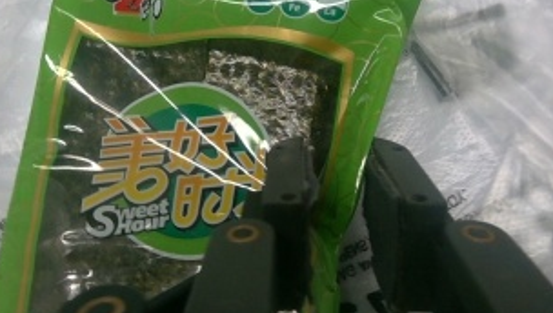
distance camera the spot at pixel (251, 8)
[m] about 0.110 meters
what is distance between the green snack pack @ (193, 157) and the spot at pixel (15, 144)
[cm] about 7.8 centimeters
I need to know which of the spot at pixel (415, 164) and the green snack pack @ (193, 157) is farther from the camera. the green snack pack @ (193, 157)
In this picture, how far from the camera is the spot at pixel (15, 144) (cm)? about 14.7 centimeters
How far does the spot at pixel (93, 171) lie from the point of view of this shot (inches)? about 4.6 inches
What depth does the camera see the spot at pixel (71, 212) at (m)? about 0.118 meters
